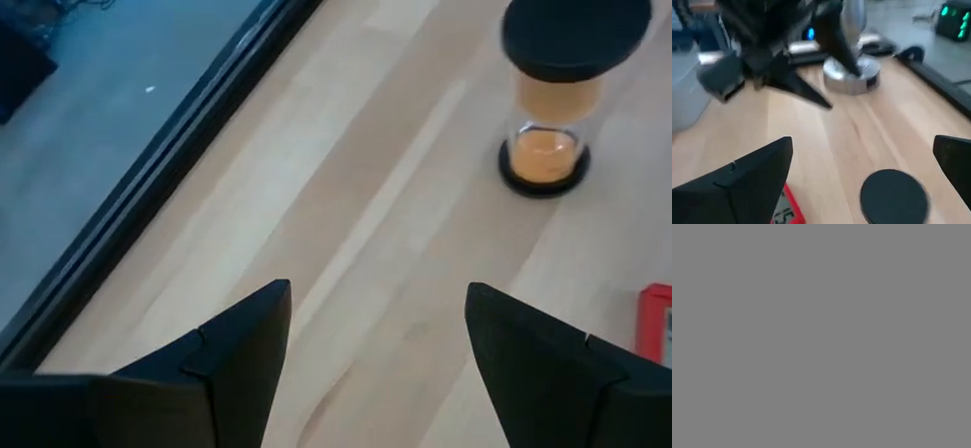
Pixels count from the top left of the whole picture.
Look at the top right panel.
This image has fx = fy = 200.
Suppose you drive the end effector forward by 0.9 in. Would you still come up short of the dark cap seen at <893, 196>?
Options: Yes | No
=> No
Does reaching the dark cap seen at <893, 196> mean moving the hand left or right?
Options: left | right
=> right
